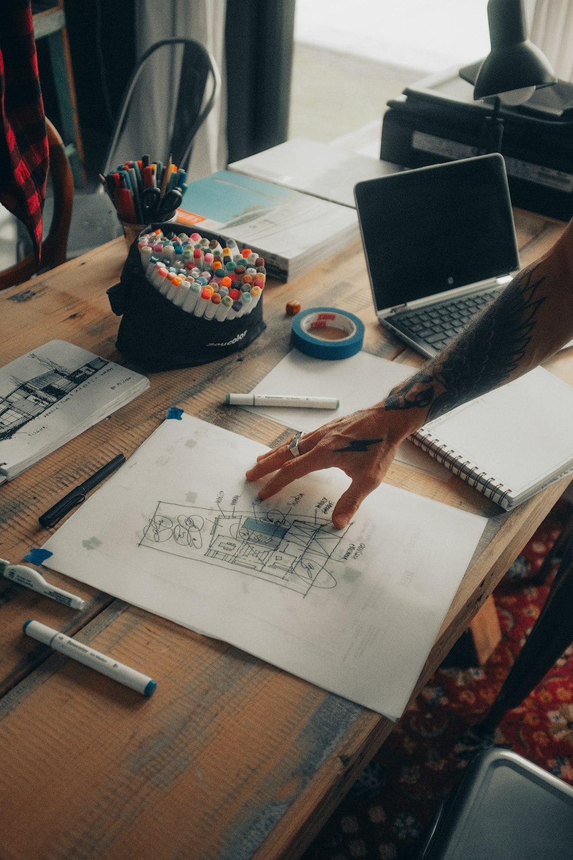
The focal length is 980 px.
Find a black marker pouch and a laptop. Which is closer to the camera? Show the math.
Black marker pouch: pixel (169, 323), depth ≈ 131.4 cm
Laptop: pixel (436, 246), depth ≈ 149.4 cm
Depths: 131.4 < 149.4
Answer: black marker pouch
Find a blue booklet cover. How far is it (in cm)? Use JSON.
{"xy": [269, 220], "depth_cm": 163.2}
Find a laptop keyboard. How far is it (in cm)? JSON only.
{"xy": [440, 318], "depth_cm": 148.1}
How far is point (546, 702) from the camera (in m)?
1.752
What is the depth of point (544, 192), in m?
1.796
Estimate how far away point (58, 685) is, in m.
0.995
